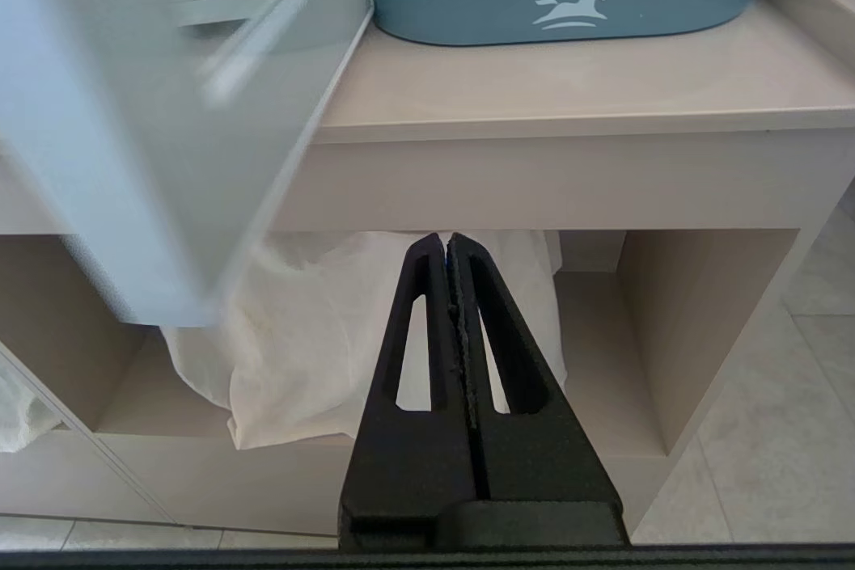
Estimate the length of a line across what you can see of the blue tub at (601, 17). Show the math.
Physical size: about 30.1 cm
Edges: (373, 17), (735, 17)
Size in pixels = 735 - 373 = 362 px
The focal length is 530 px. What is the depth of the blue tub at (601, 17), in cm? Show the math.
Distance from the camera = focal length * physical size / size in pixels = 530 * 30.1 / 362 = 44.1 cm
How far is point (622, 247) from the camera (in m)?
0.878
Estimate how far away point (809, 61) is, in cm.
36.9
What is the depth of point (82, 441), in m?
0.803
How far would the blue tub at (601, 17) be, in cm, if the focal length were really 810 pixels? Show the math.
Distance from the camera = focal length * physical size / size in pixels = 810 * 30.1 / 362 = 67.4 cm
